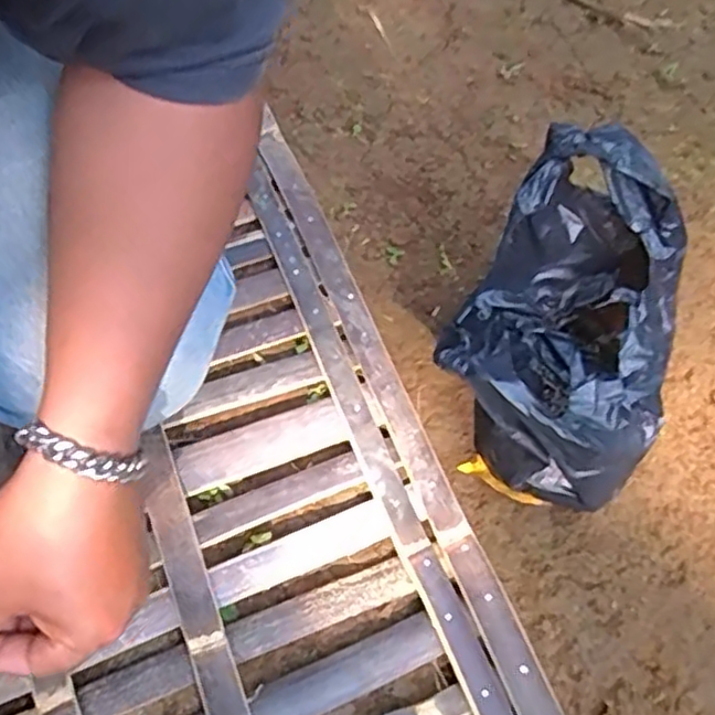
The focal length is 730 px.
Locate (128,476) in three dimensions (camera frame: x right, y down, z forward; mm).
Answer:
(-110, 57, 352)

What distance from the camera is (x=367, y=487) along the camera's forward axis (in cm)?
54.0

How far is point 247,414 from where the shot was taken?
0.576 metres

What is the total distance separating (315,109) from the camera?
0.726m

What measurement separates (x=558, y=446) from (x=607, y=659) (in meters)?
0.161

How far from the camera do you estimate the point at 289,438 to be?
1.805 ft

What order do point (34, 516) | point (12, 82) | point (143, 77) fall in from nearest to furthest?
point (143, 77)
point (34, 516)
point (12, 82)

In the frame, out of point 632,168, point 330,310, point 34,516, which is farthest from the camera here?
point 330,310

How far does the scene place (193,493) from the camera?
1.727 ft

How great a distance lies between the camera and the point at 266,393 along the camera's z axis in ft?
1.873

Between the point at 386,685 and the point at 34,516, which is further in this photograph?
the point at 386,685

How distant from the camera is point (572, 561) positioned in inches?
20.72

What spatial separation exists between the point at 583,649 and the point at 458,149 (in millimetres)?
455

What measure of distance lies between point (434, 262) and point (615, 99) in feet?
0.896

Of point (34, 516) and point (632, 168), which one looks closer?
point (34, 516)

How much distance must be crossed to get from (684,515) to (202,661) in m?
0.359

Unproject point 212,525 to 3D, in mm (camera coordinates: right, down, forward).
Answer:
(-101, 118, 513)

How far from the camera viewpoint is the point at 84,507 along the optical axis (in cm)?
33.5

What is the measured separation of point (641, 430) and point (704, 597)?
150 millimetres

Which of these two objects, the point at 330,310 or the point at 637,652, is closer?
the point at 637,652

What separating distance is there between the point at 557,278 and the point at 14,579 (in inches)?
15.73

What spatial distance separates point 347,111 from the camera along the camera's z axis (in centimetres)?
72.8

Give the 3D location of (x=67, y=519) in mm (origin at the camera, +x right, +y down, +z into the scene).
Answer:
(-131, 73, 332)
